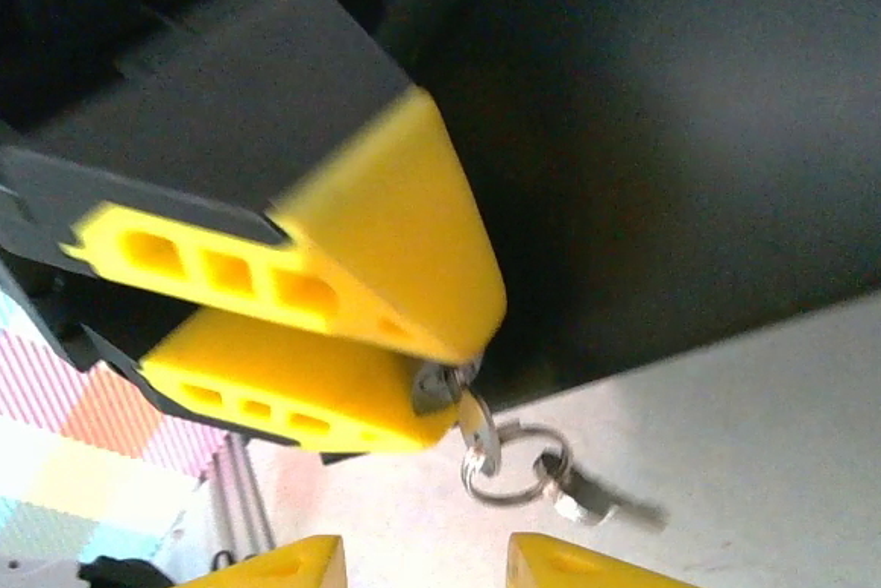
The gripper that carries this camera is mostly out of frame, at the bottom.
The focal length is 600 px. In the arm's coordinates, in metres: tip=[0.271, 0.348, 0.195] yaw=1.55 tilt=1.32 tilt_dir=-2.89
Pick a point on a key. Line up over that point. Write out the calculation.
Key: pixel (479, 429)
Spot straight below the gripper: below the image
Offset right in the image ≈ 0.010 m
Offset up in the image ≈ 0.022 m
Image right, in the arm's axes = (cos(yaw), sin(yaw)) = (cos(1.55), sin(1.55)) = (0.021, 1.000)
Image up, in the arm's axes = (-sin(yaw), cos(yaw)) = (-1.000, 0.021)
Move = offset right * image right + offset up * image up = 0.010 * (0.021, 1.000) + 0.022 * (-1.000, 0.021) = (-0.022, 0.010) m
Target = tip + move = (0.271, 0.348) + (-0.022, 0.010) = (0.249, 0.358) m
Distance to move = sqrt((-0.022)^2 + 0.010^2) = 0.024 m
Already lined up (within 0.02 m)? 0.024 >= 0.02, so no
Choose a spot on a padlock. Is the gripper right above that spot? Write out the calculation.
Padlock: pixel (432, 386)
Spot straight below the gripper: below the image
Offset right in the image ≈ 0.005 m
Offset up in the image ≈ 0.031 m
Image right, in the arm's axes = (cos(yaw), sin(yaw)) = (cos(1.55), sin(1.55)) = (0.021, 1.000)
Image up, in the arm's axes = (-sin(yaw), cos(yaw)) = (-1.000, 0.021)
Move = offset right * image right + offset up * image up = 0.005 * (0.021, 1.000) + 0.031 * (-1.000, 0.021) = (-0.031, 0.006) m
Target = tip + move = (0.271, 0.348) + (-0.031, 0.006) = (0.240, 0.354) m
Distance to move = sqrt((-0.031)^2 + 0.006^2) = 0.032 m
Lined up (within 0.02 m)? 0.032 >= 0.02, so no
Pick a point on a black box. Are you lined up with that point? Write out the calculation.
Black box: pixel (666, 170)
Spot straight below the gripper: below the image
Offset right in the image ≈ 0.057 m
Offset up in the image ≈ 0.035 m
Image right, in the arm's axes = (cos(yaw), sin(yaw)) = (cos(1.55), sin(1.55)) = (0.021, 1.000)
Image up, in the arm's axes = (-sin(yaw), cos(yaw)) = (-1.000, 0.021)
Move = offset right * image right + offset up * image up = 0.057 * (0.021, 1.000) + 0.035 * (-1.000, 0.021) = (-0.034, 0.058) m
Target = tip + move = (0.271, 0.348) + (-0.034, 0.058) = (0.237, 0.406) m
Distance to move = sqrt((-0.034)^2 + 0.058^2) = 0.067 m
Lined up (within 0.02 m)? 0.067 >= 0.02, so no
